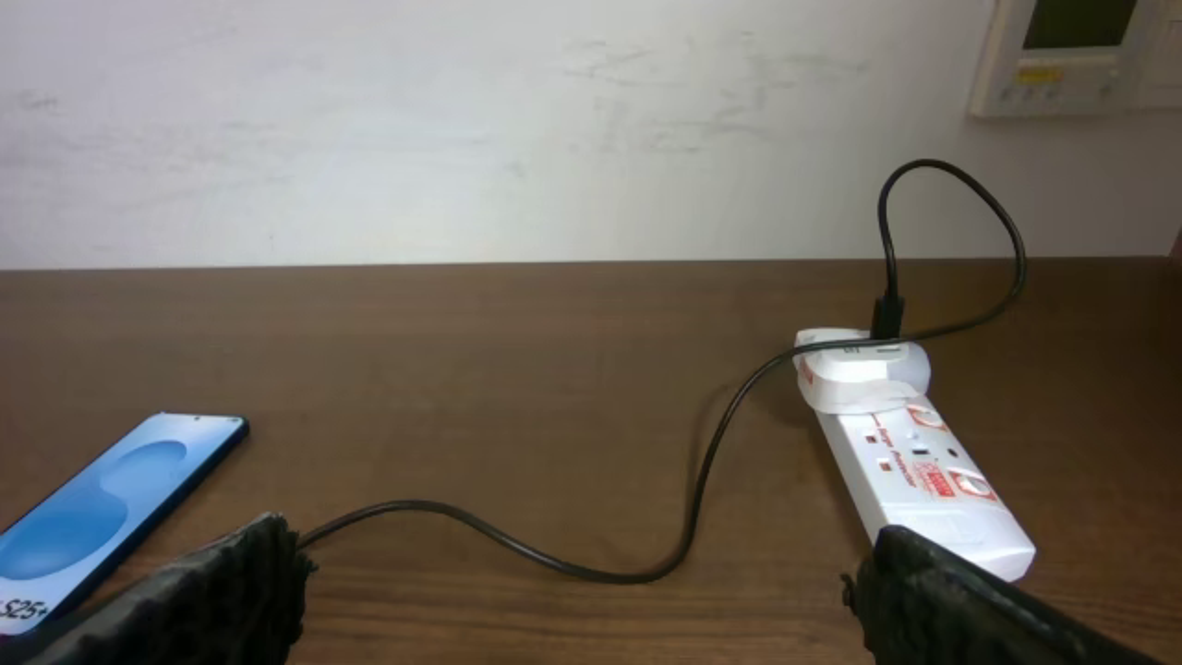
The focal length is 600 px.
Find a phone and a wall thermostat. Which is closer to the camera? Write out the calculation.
Phone: at (71, 538), depth ≈ 30.8 cm
Wall thermostat: at (1068, 47), depth ≈ 52.1 cm
Depths: 30.8 < 52.1
Closer to the camera: phone
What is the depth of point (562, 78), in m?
0.55
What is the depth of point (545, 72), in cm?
54.5
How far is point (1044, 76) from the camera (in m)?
0.53
